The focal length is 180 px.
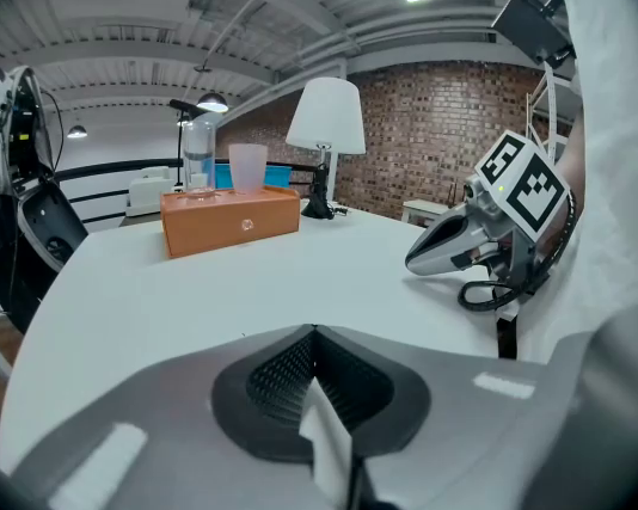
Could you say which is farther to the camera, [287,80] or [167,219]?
[287,80]

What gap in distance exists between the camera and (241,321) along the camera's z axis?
0.477ft

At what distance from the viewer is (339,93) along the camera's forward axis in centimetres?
32.7

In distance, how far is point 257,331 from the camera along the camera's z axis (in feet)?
0.459

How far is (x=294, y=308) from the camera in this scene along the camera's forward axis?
17.0 centimetres

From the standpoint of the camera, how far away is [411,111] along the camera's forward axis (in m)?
1.525

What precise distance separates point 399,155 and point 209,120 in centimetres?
194.1

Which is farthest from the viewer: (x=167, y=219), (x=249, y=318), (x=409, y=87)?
(x=409, y=87)

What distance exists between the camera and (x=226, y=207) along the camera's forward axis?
24.6 cm

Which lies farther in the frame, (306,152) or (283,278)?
(306,152)

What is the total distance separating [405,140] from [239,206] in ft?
7.128

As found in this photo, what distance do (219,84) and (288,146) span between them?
264.1 centimetres

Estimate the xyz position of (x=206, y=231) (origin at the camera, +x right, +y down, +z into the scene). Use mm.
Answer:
(-165, -33, 236)

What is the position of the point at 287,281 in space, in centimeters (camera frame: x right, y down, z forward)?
(-3.7, 3.1, 21.0)

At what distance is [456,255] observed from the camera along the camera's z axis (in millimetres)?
178

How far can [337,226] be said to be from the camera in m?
0.443

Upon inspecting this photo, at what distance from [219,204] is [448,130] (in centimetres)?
220.9

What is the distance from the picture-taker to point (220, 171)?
660 mm

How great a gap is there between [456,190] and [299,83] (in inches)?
118.04

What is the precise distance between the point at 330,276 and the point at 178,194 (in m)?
0.309

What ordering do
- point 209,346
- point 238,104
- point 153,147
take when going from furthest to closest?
point 238,104, point 153,147, point 209,346

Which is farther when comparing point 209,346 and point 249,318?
point 249,318

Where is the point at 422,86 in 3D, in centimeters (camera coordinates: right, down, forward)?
(116.3, -180.9, 133.6)
